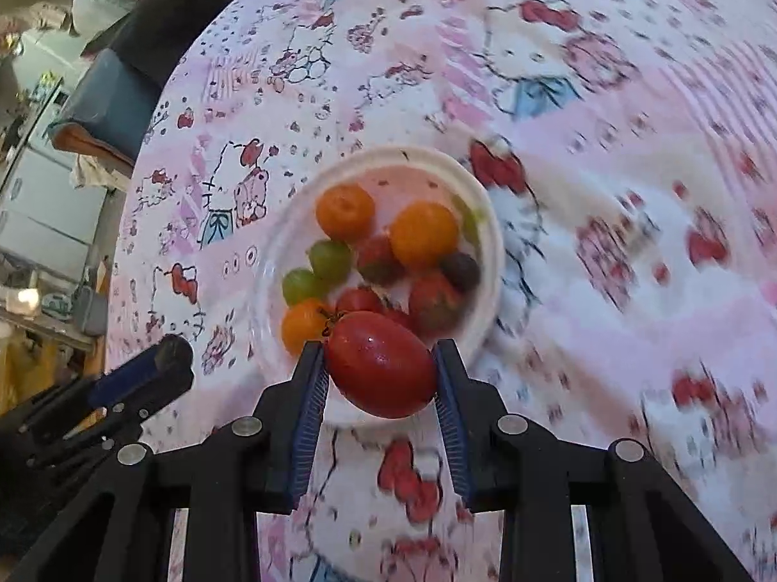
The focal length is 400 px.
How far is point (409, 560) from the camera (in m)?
0.172
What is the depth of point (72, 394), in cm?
16.4
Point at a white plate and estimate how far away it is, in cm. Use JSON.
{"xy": [400, 177], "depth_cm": 28.7}
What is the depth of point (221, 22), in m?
0.533
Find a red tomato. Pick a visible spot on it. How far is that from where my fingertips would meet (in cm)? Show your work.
Where the fingertips would meet: at (382, 360), depth ≈ 12.9 cm
Red tomato: at (379, 364), depth ≈ 10.2 cm
Ahead = object depth - fingertip depth = 10.2 - 12.9 = -2.7 cm
Right of the fingertips ≈ -0.1 cm
Down from the fingertips ≈ -0.6 cm
Straight-line distance = √(ahead² + right² + down²) = √((-2.7)² + (-0.1)² + (-0.6)²) = 2.8 cm
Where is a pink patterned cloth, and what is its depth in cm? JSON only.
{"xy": [664, 61], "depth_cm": 18.8}
